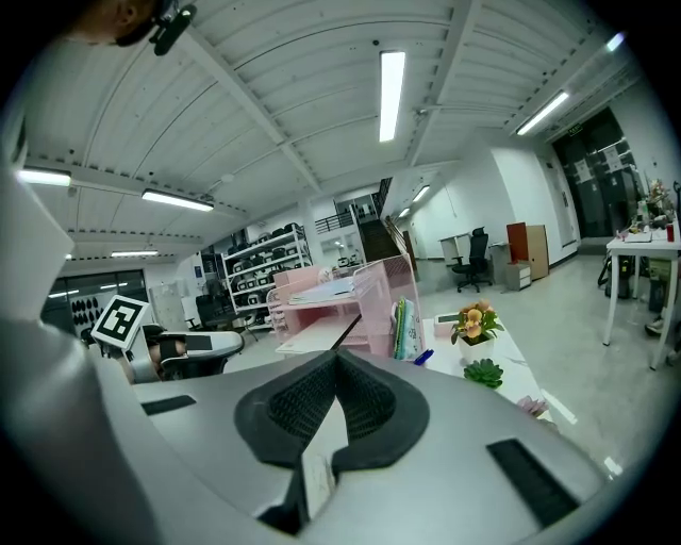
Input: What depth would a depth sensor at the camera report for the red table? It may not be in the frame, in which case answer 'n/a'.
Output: n/a
Input: At what distance from the camera does the organizer appear? It may not be in the frame, in which case answer 'n/a'.
Output: 33 cm
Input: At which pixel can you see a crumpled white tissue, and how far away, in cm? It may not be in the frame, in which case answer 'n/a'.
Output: n/a
Input: i need the depth for point x=420, y=183
Output: 378 cm
